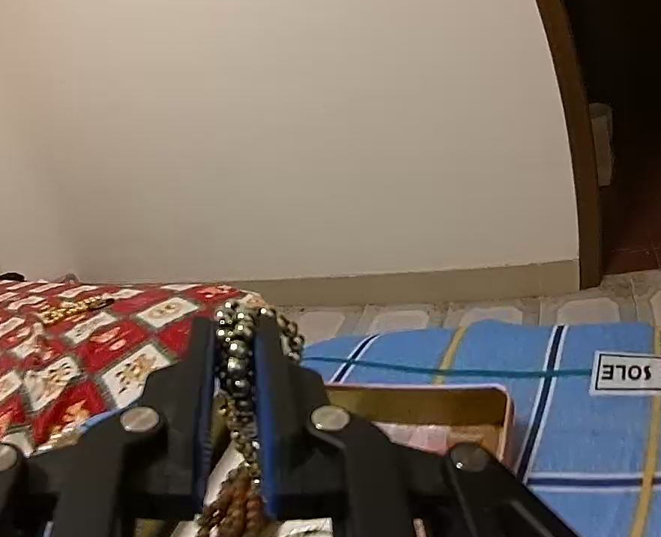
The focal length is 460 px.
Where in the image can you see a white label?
(653, 374)

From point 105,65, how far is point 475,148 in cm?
128.9

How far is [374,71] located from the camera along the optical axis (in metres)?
1.122

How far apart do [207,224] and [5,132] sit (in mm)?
1284

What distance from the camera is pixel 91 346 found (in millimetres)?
517

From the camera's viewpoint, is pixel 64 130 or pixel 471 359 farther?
pixel 64 130

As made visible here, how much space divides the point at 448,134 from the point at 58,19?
148.0 centimetres

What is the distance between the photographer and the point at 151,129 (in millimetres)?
1482

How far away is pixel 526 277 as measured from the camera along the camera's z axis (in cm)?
128.0

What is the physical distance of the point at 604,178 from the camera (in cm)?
155.3

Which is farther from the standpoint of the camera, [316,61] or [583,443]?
[316,61]

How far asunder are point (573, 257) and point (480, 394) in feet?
3.737

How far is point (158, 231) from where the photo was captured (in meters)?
1.750

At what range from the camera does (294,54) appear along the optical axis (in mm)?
1165

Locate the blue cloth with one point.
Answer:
(615, 453)

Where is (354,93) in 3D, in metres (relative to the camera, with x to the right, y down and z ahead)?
(0.076, -0.463, 1.173)

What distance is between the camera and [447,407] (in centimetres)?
26.1

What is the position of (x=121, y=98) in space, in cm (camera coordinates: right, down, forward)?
(-74.3, -61.3, 145.2)

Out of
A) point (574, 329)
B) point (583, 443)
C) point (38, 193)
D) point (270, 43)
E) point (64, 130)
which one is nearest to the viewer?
point (583, 443)
